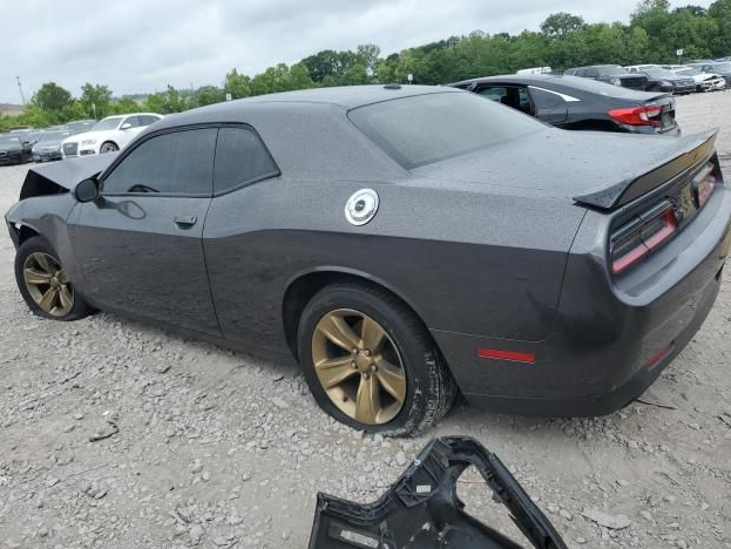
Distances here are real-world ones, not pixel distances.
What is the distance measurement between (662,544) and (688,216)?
4.38 feet

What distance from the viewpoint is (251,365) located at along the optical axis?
3.73 m

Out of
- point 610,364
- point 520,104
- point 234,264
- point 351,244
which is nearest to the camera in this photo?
point 610,364

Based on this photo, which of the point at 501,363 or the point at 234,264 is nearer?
the point at 501,363

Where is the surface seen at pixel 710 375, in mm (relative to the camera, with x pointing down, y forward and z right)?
(498, 3092, 1693)

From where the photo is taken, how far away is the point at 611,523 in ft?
7.43

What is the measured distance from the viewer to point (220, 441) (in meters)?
3.02

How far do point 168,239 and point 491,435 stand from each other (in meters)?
1.95

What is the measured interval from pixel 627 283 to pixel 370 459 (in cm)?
131

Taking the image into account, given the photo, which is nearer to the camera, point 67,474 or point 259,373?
point 67,474

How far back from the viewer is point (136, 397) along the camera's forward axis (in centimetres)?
352

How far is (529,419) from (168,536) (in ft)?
5.33

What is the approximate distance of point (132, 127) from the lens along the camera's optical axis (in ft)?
59.6

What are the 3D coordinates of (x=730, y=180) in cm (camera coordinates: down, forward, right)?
(-100, 666, 386)

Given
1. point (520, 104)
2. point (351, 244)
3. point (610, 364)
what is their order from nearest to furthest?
point (610, 364), point (351, 244), point (520, 104)

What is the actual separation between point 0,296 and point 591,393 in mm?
5208

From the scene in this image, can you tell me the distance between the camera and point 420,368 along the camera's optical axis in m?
2.58

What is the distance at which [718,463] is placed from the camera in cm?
248

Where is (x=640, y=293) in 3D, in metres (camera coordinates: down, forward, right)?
(0.07, 2.16, 0.94)

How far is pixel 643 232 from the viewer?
236 cm

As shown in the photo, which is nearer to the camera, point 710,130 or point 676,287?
point 676,287

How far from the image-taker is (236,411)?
3269 millimetres

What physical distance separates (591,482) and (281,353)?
155cm
